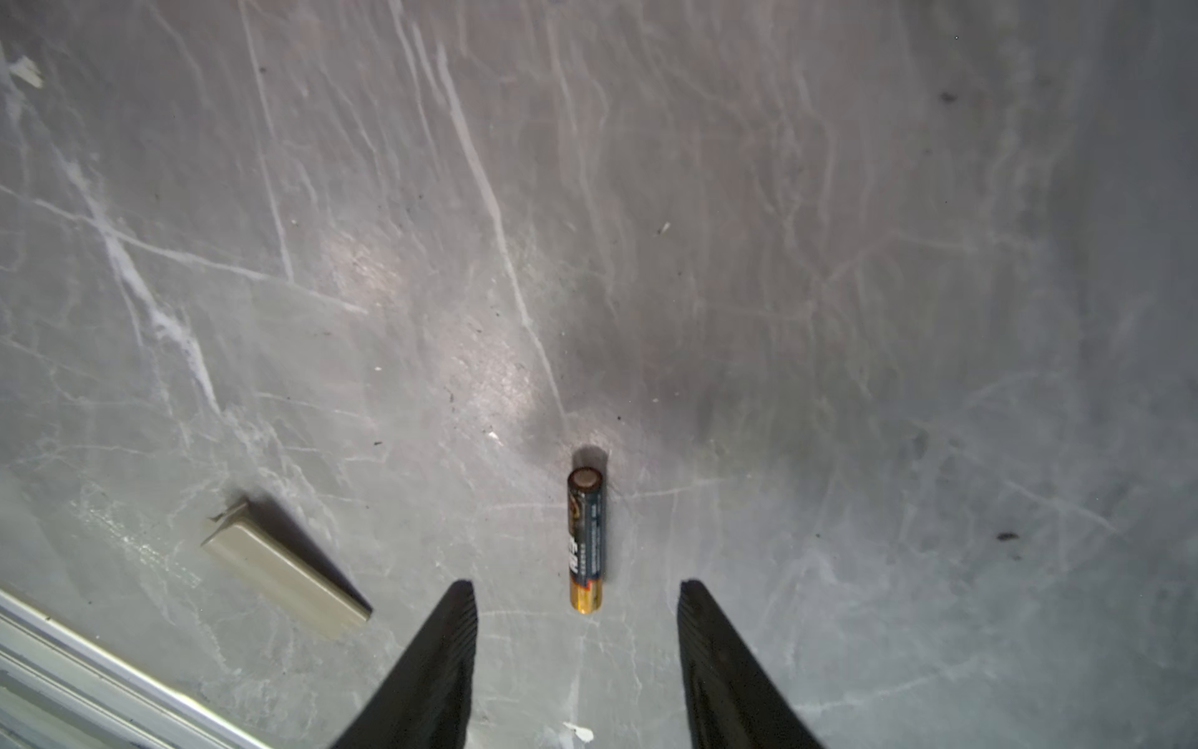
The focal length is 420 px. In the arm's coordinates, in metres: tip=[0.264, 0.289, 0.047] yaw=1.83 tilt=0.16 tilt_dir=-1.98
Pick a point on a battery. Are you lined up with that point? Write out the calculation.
Battery: at (584, 485)
Where the gripper would land: (591, 517)
Gap right in the image ≈ -0.003 m
Gap up in the image ≈ 0.010 m
Image right, in the arm's axes = (cos(yaw), sin(yaw)) = (cos(1.83), sin(1.83)) = (-0.256, 0.967)
Image up, in the arm's axes = (-sin(yaw), cos(yaw)) = (-0.967, -0.256)
Move = gap right × image right + gap up × image up = -0.003 × (-0.256, 0.967) + 0.010 × (-0.967, -0.256) = (-0.009, -0.005) m
Goal = tip + move = (0.264, 0.289) + (-0.009, -0.005) = (0.255, 0.284) m
Distance to move = √((-0.009)² + (-0.005)²) = 0.010 m
Lined up (within 0.02 m)? 0.010 < 0.02, so yes
